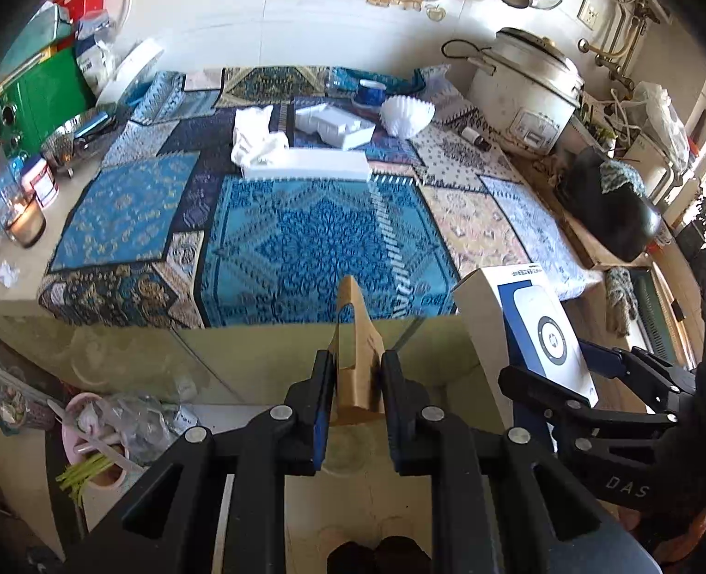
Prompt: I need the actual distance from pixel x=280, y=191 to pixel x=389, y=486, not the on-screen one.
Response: approx. 88.4cm

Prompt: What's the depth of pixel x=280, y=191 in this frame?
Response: approx. 29.0cm

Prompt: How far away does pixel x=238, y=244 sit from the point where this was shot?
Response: approx. 24.2cm

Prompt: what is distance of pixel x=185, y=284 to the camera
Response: approx. 21.0cm

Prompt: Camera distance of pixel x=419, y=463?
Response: approx. 6.4cm

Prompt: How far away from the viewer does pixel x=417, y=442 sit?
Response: approx. 6.9cm

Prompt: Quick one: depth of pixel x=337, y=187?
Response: approx. 30.9cm

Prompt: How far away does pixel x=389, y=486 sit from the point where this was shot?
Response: approx. 73.9cm

